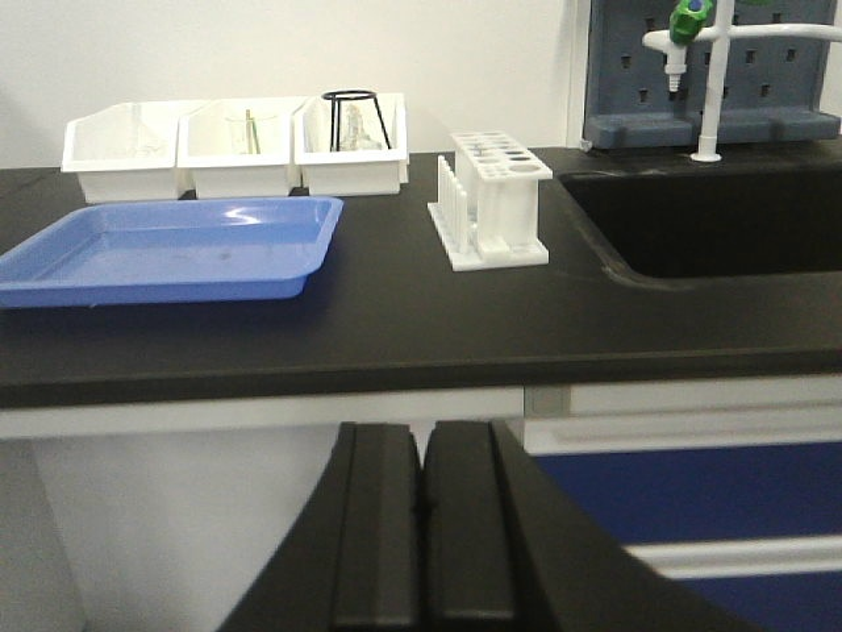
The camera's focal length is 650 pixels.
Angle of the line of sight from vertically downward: 63°
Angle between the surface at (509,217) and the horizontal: 89°
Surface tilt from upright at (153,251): 89°
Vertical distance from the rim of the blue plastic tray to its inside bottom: 3cm
